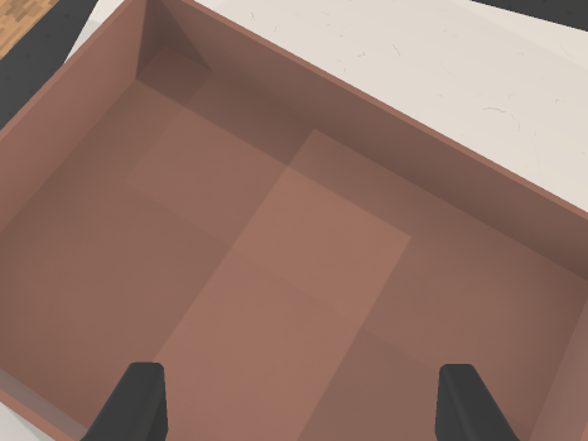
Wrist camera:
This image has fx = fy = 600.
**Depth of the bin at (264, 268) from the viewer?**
294 mm

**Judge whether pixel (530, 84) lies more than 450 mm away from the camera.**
No

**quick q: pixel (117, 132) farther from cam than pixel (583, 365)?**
Yes

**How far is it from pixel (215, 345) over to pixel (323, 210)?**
85 mm

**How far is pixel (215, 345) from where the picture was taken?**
280 mm

